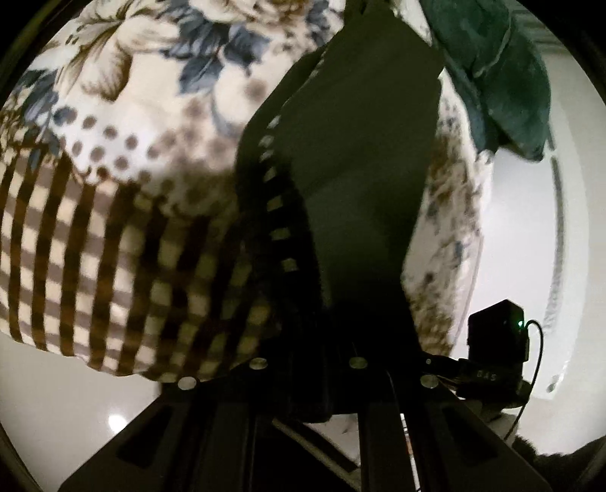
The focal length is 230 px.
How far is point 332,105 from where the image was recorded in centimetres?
18.7

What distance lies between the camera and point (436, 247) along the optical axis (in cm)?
37.3

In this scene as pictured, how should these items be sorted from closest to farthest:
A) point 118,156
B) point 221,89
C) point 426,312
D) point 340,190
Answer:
point 118,156, point 221,89, point 340,190, point 426,312

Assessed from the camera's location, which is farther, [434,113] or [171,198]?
[434,113]

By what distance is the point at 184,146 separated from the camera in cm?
13.7

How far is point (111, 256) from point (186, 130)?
0.103m

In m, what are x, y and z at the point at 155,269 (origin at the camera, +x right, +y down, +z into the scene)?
(-0.106, 0.009, 0.139)

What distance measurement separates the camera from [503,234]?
1.925 feet

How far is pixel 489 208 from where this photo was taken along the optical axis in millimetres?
635

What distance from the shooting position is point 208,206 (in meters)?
0.156

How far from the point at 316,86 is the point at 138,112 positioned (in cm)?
15.6

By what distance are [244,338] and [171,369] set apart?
0.238 feet

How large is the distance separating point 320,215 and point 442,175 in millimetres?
308

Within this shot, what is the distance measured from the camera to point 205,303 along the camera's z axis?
0.542 ft

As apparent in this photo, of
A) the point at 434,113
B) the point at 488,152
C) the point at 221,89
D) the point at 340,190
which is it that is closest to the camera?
the point at 221,89

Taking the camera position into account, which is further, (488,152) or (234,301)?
(488,152)

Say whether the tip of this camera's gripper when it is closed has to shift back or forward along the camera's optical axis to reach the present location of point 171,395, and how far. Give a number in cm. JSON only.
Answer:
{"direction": "back", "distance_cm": 7.6}

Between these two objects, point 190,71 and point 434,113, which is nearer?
point 190,71

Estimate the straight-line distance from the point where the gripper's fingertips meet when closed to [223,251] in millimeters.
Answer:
82

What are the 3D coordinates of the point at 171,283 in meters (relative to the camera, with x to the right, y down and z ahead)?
(-0.097, 0.019, 0.148)

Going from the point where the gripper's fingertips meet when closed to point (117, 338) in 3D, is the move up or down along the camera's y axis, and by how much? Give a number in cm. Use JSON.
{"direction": "down", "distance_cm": 2.7}

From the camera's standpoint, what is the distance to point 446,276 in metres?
0.429

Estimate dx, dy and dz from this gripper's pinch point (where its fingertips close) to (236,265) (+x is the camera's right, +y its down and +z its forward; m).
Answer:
(-0.054, -0.028, 0.045)

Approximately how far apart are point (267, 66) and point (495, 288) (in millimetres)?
827

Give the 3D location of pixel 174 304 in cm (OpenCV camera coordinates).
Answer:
(-9.7, 3.6, 15.1)

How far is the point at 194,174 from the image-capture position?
0.145 metres

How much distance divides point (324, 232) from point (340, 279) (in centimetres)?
4.4
